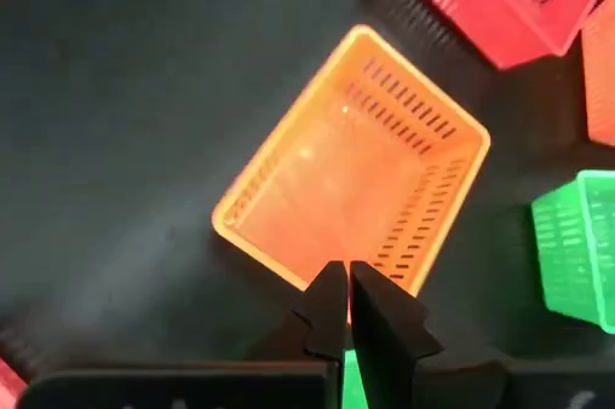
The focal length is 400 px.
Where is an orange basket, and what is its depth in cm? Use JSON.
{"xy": [349, 189], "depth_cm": 27.0}
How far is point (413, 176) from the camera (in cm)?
28.7
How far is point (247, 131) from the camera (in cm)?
25.4
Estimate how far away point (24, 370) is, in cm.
20.2
